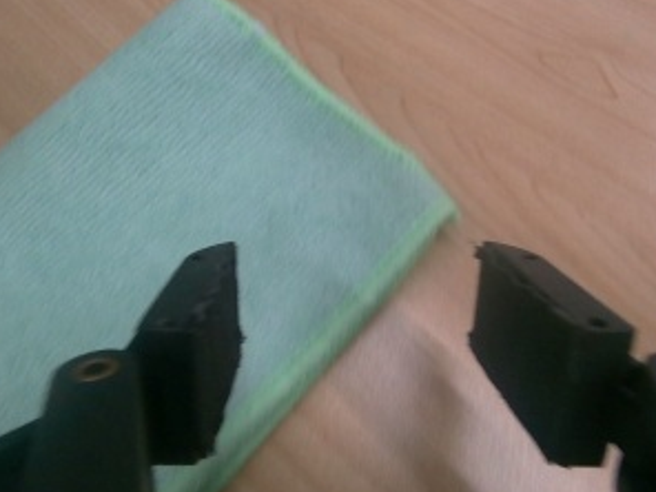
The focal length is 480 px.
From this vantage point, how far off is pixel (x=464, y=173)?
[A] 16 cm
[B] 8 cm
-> A
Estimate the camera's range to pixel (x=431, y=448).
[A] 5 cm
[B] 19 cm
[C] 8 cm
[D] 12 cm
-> D
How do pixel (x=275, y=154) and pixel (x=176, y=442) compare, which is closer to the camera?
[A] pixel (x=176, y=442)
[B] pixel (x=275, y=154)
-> A
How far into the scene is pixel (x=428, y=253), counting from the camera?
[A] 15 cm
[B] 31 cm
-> A
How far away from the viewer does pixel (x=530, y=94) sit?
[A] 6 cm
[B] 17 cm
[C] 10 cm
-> B
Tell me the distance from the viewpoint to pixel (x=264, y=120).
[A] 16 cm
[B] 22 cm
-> A
